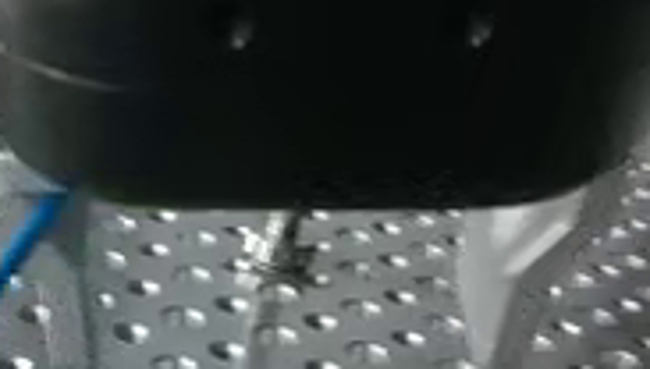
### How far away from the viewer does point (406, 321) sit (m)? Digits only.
0.248

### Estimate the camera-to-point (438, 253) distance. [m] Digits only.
0.290

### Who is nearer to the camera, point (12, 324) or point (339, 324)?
point (12, 324)

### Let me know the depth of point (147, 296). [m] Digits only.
0.230

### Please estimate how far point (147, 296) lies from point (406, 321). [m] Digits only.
0.060

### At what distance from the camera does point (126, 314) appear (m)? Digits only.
0.221

